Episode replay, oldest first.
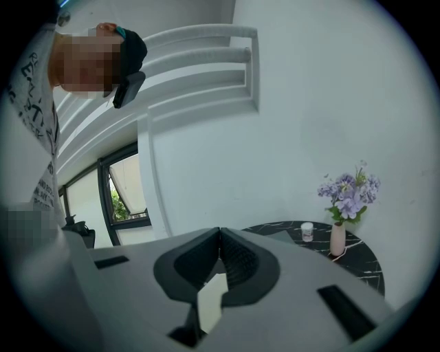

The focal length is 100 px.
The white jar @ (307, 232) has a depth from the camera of 13.6 in.
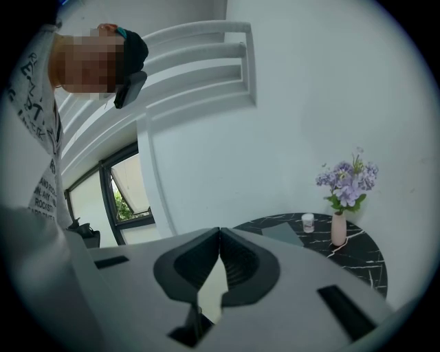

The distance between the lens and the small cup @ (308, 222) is 13.9 in.
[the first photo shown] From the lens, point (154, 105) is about 30.5 in away.
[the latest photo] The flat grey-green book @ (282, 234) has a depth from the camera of 16.8 in.
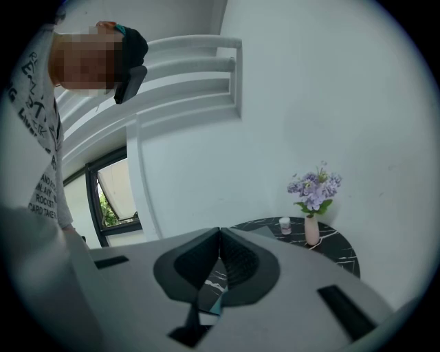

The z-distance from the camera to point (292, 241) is 14.6 in.
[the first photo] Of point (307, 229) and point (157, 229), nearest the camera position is point (307, 229).
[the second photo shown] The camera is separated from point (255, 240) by 3.0 in.
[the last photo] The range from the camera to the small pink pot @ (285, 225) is 17.3 in.
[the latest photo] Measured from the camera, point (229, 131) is 35.3 in away.
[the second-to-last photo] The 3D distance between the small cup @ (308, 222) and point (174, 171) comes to 34.2 in.
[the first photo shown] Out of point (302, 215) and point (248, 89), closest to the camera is point (302, 215).
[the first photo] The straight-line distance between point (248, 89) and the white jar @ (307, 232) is 47.7 in.
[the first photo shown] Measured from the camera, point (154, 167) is 27.8 in away.
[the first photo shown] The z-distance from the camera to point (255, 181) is 29.9 in.
